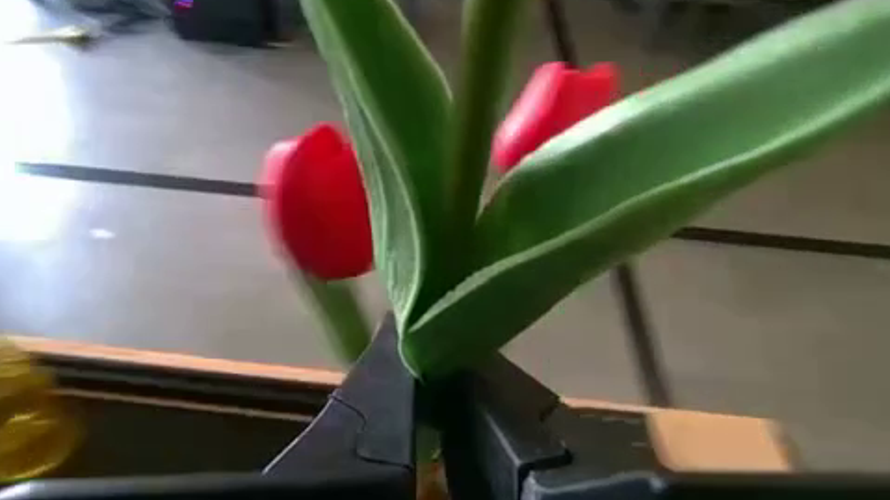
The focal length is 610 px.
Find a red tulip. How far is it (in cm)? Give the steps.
Pixel: (311, 183)
Edges: (298, 137), (334, 278)
Span in pixels = sqrt((334 - 298)**2 + (278 - 137)**2) = 146 px
Real span ~ 4.4 cm
Depth = focal length * real span / span in pixels = 610 * 4.4 / 146 = 18.4 cm
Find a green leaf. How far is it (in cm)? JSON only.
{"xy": [641, 166], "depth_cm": 8.7}
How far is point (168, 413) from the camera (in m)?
0.482
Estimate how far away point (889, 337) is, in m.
1.738
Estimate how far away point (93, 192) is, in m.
2.032
